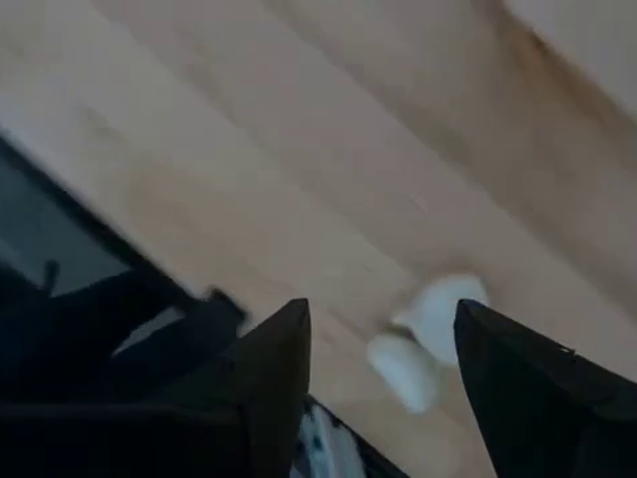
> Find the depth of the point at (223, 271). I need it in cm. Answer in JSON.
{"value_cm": 22.4}
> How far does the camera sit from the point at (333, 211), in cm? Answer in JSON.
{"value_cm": 17.9}
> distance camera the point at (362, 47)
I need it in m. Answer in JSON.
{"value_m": 0.144}
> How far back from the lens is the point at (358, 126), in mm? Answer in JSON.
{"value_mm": 157}
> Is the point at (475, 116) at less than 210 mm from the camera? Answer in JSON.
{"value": true}
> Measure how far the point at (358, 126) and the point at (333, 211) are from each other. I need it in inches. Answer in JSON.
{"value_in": 1.5}
